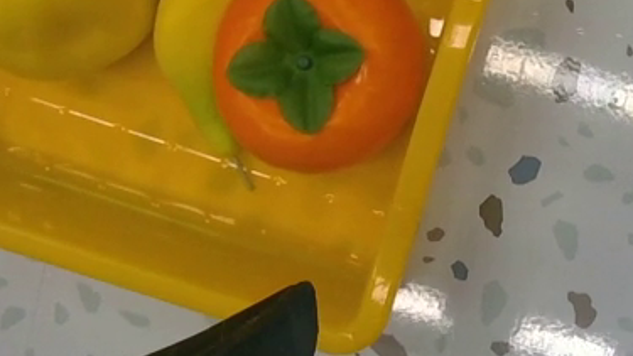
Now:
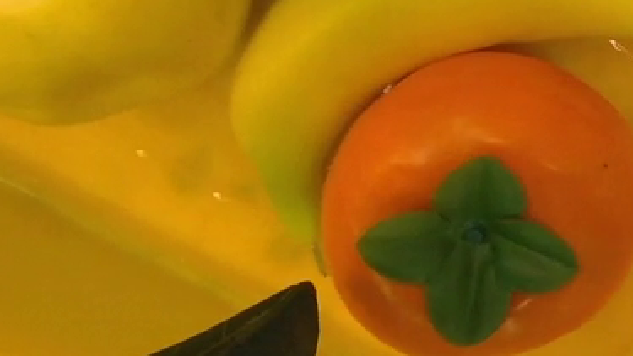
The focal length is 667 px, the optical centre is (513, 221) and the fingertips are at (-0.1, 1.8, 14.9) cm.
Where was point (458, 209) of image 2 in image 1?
[282, 36]
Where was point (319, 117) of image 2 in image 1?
[206, 37]
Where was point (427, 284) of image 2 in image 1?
[278, 96]
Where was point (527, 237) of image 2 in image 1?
[328, 41]
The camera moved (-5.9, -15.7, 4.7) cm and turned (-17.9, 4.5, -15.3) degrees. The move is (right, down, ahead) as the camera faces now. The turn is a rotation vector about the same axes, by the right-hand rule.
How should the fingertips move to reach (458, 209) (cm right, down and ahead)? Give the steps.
In image 1: (282, 36)
Lens distortion: small
With the camera's turn undone = (282, 36) rotated by (17.9, -4.5, 15.3) degrees = (277, -306)
Parallax in y = -306 - 209 = -515 px
Pixels from centre = -306 - 221 = -527 px
Depth = (focal length · move down - pixels from centre · move ahead) / parallax = (667 · (-15.7) - (-527) · 4.7) / (-515) = (-10471.9 - (-2476.9)) / (-515) = -7995 / (-515) = 15.5 cm
Right of the camera = (x - centre x) · depth / focal length = (458 - 513) · 15.5 / 667 = -1.3 cm
Down from the camera = (y - centre y) · depth / focal length = (209 - 221) · 15.5 / 667 = -0.3 cm
Offset = (right, down, depth) - fingertips = (-1.3, -0.3, 15.5) - (-0.1, 1.8, 14.9) = (-1.2, -2.1, 0.6) cm
If I closed now, would that point be between the fingertips? no
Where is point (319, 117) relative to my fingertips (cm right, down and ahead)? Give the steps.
In image 1: (206, 37)
Lens distortion: small
With the camera's turn undone = (206, 37) rotated by (17.9, -4.5, 15.3) degrees = (183, -337)
Parallax in y = -337 - 117 = -454 px
Pixels from centre = -337 - 221 = -558 px
Depth = (focal length · move down - pixels from centre · move ahead) / parallax = (667 · (-15.7) - (-558) · 4.7) / (-454) = (-10471.9 - (-2622.6)) / (-454) = -7849.3 / (-454) = 17.3 cm
Right of the camera = (x - centre x) · depth / focal length = (319 - 513) · 17.3 / 667 = -5.0 cm
Down from the camera = (y - centre y) · depth / focal length = (117 - 221) · 17.3 / 667 = -2.7 cm
Offset = (right, down, depth) - fingertips = (-5.0, -2.7, 17.3) - (-0.1, 1.8, 14.9) = (-4.9, -4.5, 2.4) cm
If I closed now, would that point be between the fingertips? no
